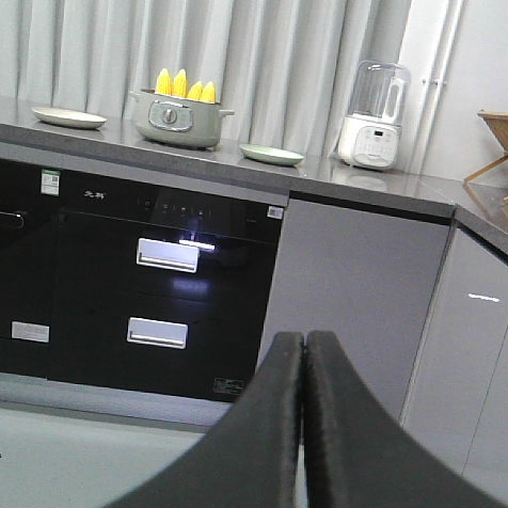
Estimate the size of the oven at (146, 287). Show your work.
Physical span ≈ 58.4 cm
Edges: (55, 274), (265, 305)
Apparent span = sqrt((265 - 55)^2 + (305 - 274)^2) = 212 px
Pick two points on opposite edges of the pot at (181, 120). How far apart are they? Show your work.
Physical span ≈ 23.8 cm
Edges: (135, 111), (220, 129)
Apparent span = sqrt((220 - 135)^2 + (129 - 111)^2) = 87 px
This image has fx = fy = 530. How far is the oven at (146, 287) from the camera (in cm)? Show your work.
Depth = focal length * physical span / apparent span = 530 * 58.4 / 212 = 146.0 cm
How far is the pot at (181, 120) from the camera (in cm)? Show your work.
Depth = focal length * physical span / apparent span = 530 * 23.8 / 87 = 145.0 cm
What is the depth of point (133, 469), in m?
1.41
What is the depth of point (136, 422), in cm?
159.6
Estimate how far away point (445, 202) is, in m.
1.45
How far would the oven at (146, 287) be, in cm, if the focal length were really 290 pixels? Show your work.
Depth = focal length * physical span / apparent span = 290 * 58.4 / 212 = 79.9 cm
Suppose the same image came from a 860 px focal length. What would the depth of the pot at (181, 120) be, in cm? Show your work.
Depth = focal length * physical span / apparent span = 860 * 23.8 / 87 = 235.3 cm
